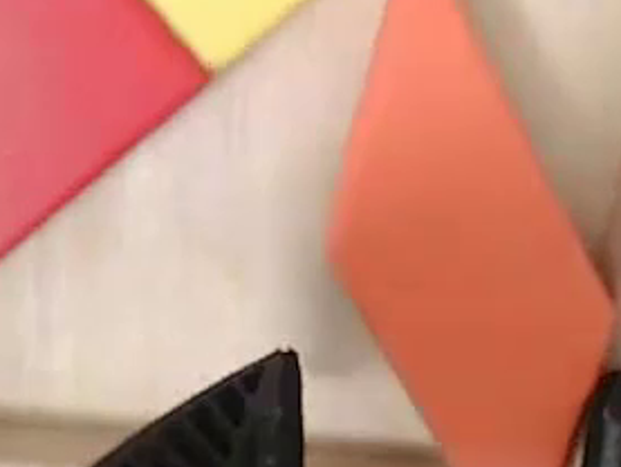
Q: Give me the depth of the spot at (413, 41). Use cm. No need to be exact.
A: 10
Q: the depth at the spot at (467, 400) (cm)? No need to be exact.
A: 12
Q: Judge whether the spot at (175, 232) lies more than 20 cm away from the camera. Write 1 for yes and 0 for no.
A: 0
Q: Is the separation between the spot at (483, 441) and the camera under 30 cm? Write 1 for yes and 0 for no.
A: 1
Q: What's the length of the vector from the spot at (413, 41) to the spot at (388, 342) (cm)? No need to be exact.
A: 3
Q: Find the depth of the spot at (274, 131). Use cm. No need to be exact.
A: 12
Q: how far away is the spot at (126, 317) from the camera in this shot
Use cm. No need to be exact.
A: 13
